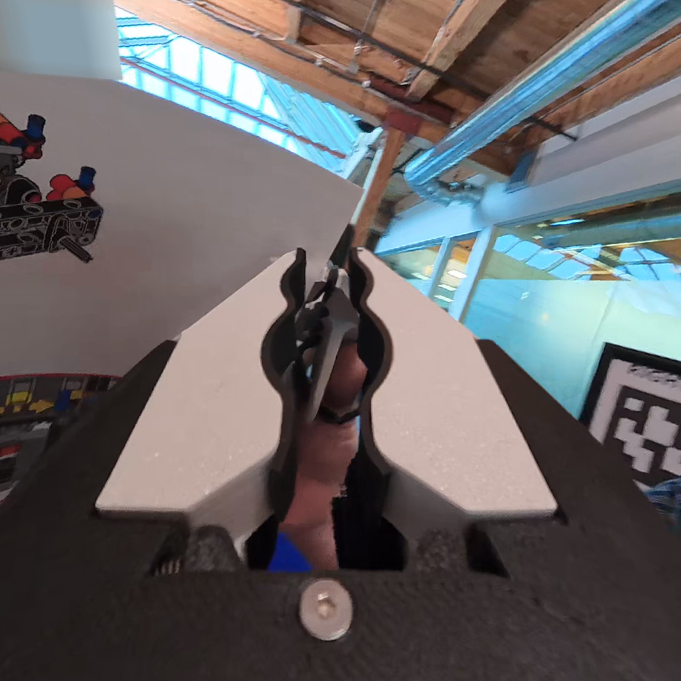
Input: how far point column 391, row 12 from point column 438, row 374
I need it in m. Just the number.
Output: 4.29
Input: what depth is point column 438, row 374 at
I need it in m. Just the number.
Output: 0.09
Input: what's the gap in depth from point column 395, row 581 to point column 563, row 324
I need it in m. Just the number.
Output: 3.06
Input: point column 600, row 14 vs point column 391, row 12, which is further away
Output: point column 391, row 12
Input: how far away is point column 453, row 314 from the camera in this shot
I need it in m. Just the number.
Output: 4.55
